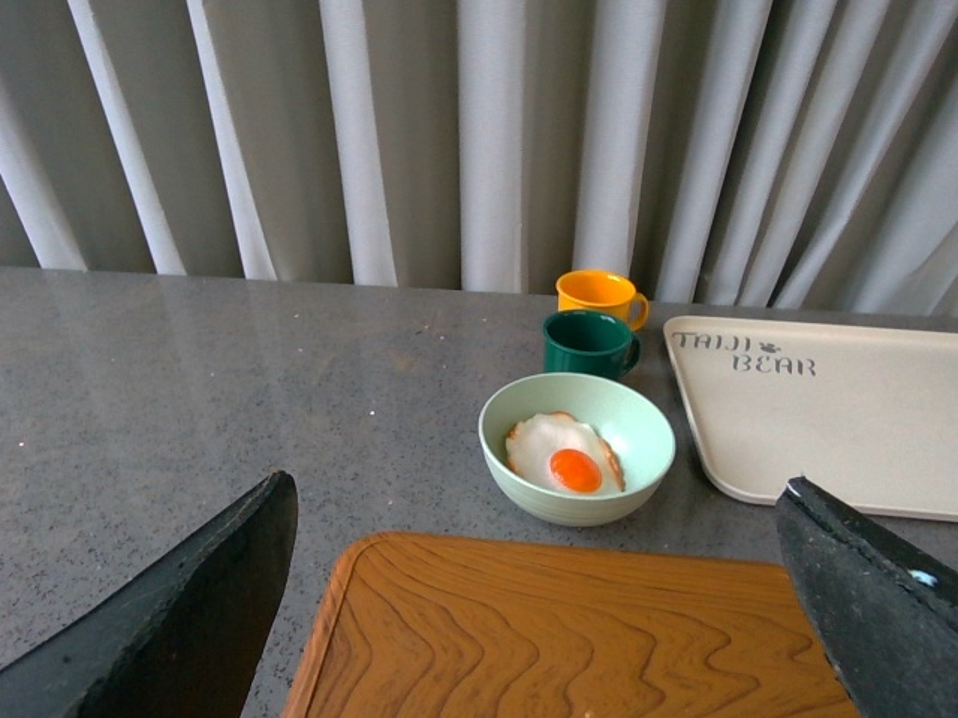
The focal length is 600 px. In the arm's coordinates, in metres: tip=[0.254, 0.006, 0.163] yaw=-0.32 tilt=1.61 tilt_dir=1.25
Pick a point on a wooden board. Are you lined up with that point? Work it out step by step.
Wooden board: pixel (437, 624)
Where the gripper would land if it went straight down: below the picture
Gap right in the picture: about -0.024 m
Gap up in the picture: about 0.139 m
Picture right, in the arm's axes = (cos(yaw), sin(yaw)) = (cos(-0.32), sin(-0.32)) = (0.949, -0.315)
Picture up, in the arm's axes = (-sin(yaw), cos(yaw)) = (0.315, 0.949)
Move = gap right * picture right + gap up * picture up = -0.024 * (0.949, -0.315) + 0.139 * (0.315, 0.949) = (0.021, 0.139) m
Target = tip + move = (0.254, 0.006) + (0.021, 0.139) = (0.275, 0.145) m
Length of the move = sqrt(0.021^2 + 0.139^2) = 0.141 m
Lined up (within 0.02 m)? 0.141 >= 0.02, so no
